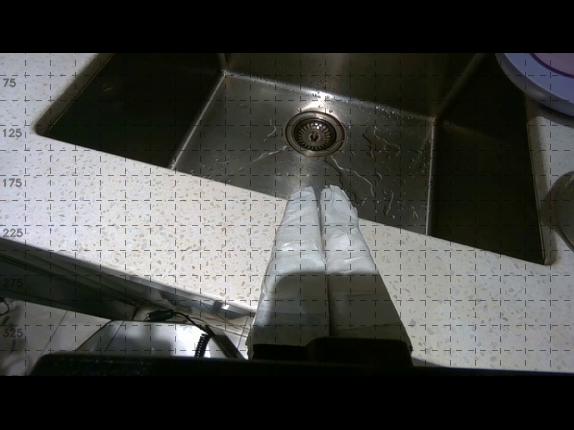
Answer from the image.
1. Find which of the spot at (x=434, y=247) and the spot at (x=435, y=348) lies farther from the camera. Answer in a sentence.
The spot at (x=434, y=247) is further away.
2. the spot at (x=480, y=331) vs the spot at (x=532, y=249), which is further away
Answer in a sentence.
I'd go with the spot at (x=532, y=249).
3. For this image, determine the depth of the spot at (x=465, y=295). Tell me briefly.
Estimated at 22.0 centimeters.
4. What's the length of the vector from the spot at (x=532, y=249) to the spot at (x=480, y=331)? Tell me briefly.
Around 11.7 centimeters, point to point.
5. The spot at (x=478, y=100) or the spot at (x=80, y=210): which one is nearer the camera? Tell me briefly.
The spot at (x=80, y=210), it seems.
